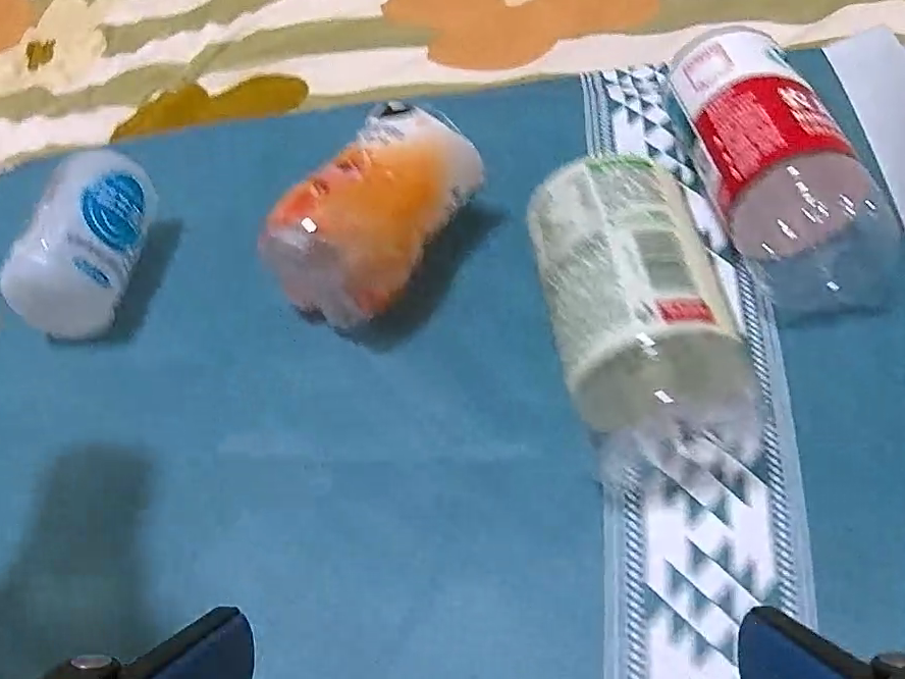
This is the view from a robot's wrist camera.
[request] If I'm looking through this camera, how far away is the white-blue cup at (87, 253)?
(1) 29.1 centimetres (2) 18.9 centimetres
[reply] (1)
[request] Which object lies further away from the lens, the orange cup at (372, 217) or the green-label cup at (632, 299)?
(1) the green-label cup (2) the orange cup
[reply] (2)
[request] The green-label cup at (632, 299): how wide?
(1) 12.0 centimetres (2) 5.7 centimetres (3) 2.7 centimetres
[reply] (2)
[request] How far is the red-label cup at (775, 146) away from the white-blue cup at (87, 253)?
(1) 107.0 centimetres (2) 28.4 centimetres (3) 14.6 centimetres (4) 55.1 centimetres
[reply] (2)
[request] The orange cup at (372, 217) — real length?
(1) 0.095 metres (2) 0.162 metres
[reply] (1)
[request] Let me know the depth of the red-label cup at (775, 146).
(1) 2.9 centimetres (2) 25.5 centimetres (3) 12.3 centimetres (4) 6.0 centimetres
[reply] (2)
